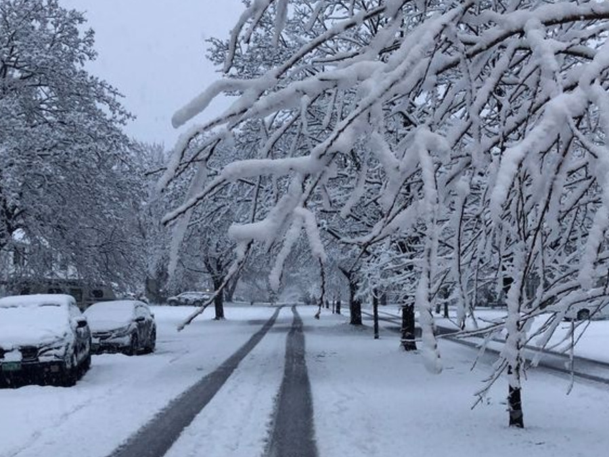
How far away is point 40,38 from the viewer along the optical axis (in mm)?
23513

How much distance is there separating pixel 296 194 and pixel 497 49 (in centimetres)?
226

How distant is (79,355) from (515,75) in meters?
12.1

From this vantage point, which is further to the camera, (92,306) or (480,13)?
(92,306)

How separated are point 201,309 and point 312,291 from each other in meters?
60.5

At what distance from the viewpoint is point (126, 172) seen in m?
24.9

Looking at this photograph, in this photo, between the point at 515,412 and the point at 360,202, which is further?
the point at 360,202

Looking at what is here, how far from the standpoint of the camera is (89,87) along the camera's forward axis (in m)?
24.9

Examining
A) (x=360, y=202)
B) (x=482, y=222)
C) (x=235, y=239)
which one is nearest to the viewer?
(x=235, y=239)

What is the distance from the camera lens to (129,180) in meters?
24.7

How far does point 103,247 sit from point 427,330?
24.1 m

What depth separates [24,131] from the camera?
21449 millimetres

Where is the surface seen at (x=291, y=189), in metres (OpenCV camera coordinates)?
(-0.05, -0.14, 2.81)

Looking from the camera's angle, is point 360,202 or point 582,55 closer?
point 582,55

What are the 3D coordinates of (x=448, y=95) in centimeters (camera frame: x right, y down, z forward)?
(76, -70, 393)

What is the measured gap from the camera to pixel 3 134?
21304mm

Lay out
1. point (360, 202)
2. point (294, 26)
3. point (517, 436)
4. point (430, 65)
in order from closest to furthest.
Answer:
point (430, 65) < point (517, 436) < point (360, 202) < point (294, 26)

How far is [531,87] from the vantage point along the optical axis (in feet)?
12.6

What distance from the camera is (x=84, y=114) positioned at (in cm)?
2399

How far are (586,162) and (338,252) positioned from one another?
64.3 feet

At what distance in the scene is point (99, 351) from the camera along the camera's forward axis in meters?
20.3

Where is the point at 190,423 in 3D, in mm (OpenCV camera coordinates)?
(-1502, 2571, 9920)

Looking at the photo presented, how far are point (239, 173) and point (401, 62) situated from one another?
0.83m
